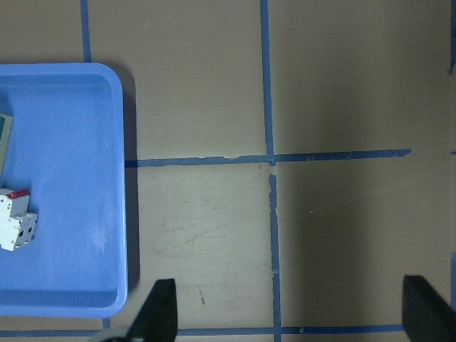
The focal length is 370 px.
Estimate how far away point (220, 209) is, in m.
0.50
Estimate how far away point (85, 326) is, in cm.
52.1
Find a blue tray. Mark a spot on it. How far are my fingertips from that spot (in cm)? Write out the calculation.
Where the fingertips would meet: pixel (286, 284), depth ~ 16.0 cm
Blue tray: pixel (65, 156), depth ~ 50.2 cm
Ahead = object depth - fingertip depth = 50.2 - 16.0 = 34.2 cm
Right of the fingertips ~ -27.6 cm
Down from the fingertips ~ -4.9 cm
Distance = sqrt(ahead**2 + right**2 + down**2) = sqrt(34.2**2 + (-27.6)**2 + (-4.9)**2) = 44.2 cm
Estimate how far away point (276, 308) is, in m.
0.51
